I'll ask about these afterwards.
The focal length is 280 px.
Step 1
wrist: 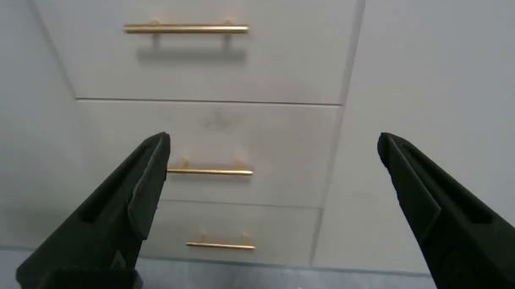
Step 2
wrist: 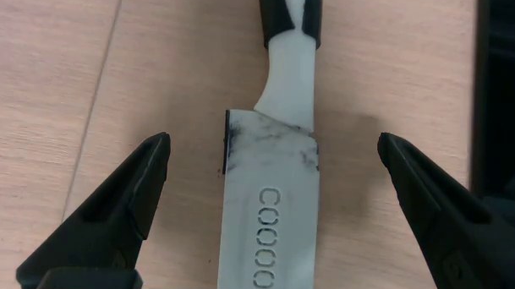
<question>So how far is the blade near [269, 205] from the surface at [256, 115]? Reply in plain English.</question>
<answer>I get 4.1 cm.</answer>
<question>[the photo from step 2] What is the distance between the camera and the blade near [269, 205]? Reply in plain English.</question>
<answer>Depth: 12.2 cm.</answer>
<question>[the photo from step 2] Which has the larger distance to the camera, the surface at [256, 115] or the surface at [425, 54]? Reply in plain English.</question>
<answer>That would be the surface at [425, 54].</answer>
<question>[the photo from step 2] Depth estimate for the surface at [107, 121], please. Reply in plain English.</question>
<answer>Approximately 15.1 cm.</answer>
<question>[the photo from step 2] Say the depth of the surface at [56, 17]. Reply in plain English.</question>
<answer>It's roughly 15.8 cm from the lens.</answer>
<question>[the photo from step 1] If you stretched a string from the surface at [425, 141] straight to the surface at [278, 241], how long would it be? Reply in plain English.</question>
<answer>roughly 41.4 cm</answer>
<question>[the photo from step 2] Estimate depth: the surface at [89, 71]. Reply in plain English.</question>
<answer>15.5 cm.</answer>
